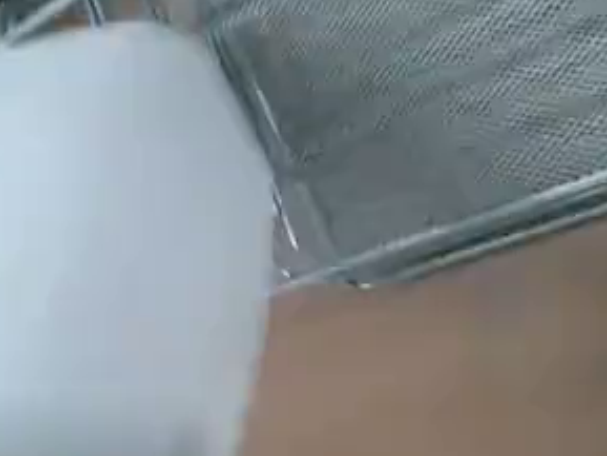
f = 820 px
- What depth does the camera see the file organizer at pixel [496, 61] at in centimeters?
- 38.1 cm
